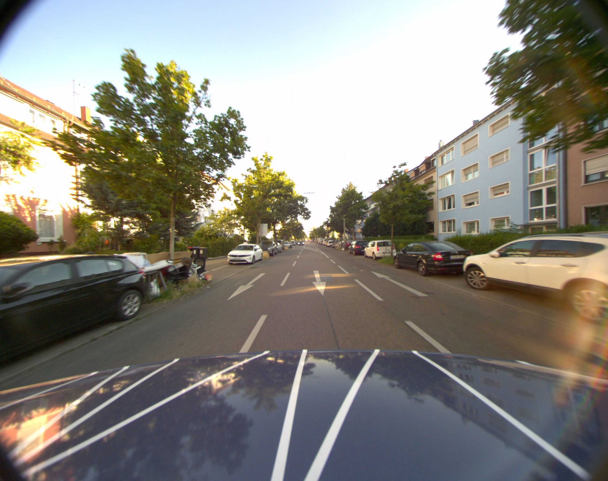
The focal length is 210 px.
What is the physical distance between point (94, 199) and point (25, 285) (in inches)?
323

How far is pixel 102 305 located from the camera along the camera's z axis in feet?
13.2

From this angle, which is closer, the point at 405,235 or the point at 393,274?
the point at 393,274

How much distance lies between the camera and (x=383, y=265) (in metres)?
13.6

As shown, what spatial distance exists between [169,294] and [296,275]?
527 cm

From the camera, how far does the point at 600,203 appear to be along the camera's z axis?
1215 centimetres

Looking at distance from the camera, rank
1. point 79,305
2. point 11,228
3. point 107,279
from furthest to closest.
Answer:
1. point 11,228
2. point 107,279
3. point 79,305

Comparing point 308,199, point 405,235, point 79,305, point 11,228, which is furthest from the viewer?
point 308,199

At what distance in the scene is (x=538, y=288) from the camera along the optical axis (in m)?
4.56

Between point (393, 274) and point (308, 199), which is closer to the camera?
point (393, 274)

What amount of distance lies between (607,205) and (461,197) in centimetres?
1139

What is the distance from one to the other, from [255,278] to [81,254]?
7381 mm

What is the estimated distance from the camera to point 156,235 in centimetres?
1113

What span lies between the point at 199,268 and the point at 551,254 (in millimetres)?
10547

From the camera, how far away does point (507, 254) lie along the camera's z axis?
5.47 meters

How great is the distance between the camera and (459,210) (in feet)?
76.0

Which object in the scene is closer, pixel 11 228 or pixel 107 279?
pixel 107 279

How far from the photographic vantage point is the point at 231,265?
15.3 meters

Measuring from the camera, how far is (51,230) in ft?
45.5

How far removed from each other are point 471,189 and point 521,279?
69.0ft

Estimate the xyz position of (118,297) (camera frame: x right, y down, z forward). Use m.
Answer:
(-3.68, 1.08, 4.20)

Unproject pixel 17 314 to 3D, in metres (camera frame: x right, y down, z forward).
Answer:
(-3.86, 0.96, 2.86)

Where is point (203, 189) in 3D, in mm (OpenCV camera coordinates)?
(-3655, -1910, 7661)
